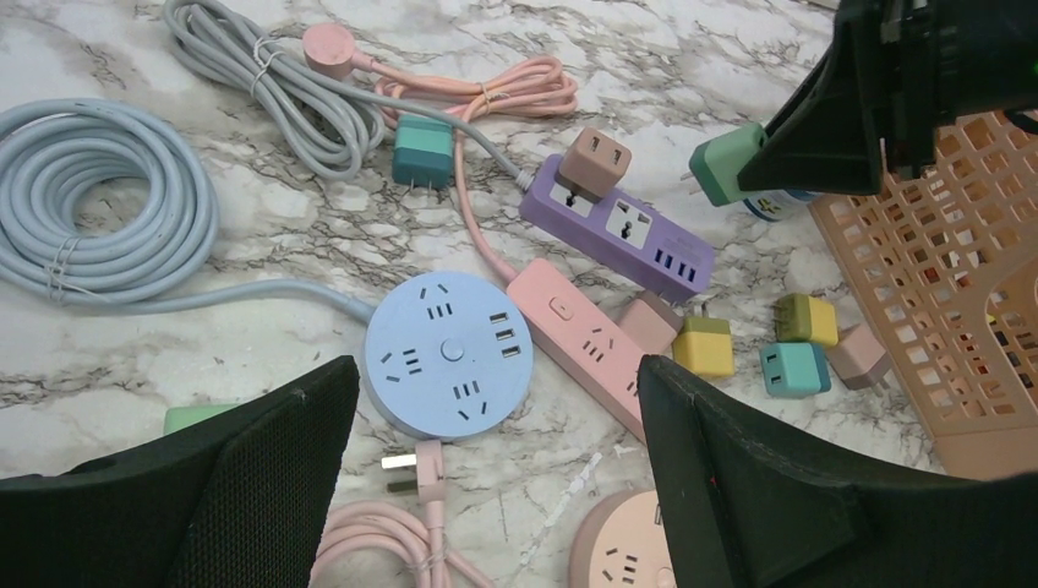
Discarding the one that sits higher in the picture, which of the blue round socket hub or the purple power strip is kept? The blue round socket hub
Split the photo with one vertical cut so the purple power strip and the blue round socket hub land in different parts: is the purple power strip in the left or right part? Right
To crop the purple power strip out of the photo while keeping the blue round socket hub, which edge should you trim from: bottom or top? Top
Which of the blue round socket hub or the purple power strip would come nearer the other if slid leftward in the camera's view? The purple power strip
